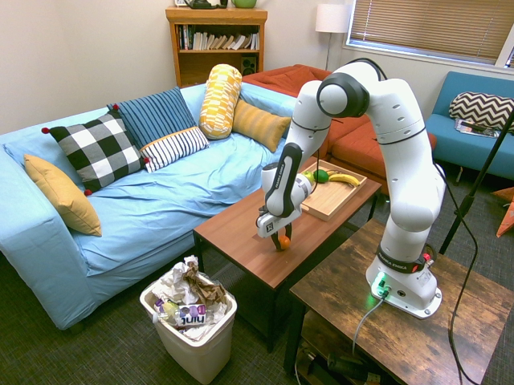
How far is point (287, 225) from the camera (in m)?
1.222
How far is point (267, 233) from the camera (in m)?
1.153
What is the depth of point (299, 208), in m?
1.219
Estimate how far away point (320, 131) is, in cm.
89.6
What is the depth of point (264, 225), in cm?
113.4
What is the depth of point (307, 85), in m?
0.859
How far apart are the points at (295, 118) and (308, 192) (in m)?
0.266
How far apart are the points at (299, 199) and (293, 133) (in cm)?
21.5
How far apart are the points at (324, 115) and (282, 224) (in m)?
0.471
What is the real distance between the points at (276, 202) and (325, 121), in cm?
28.3
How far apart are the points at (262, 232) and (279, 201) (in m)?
0.199
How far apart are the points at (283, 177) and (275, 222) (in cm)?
26.5
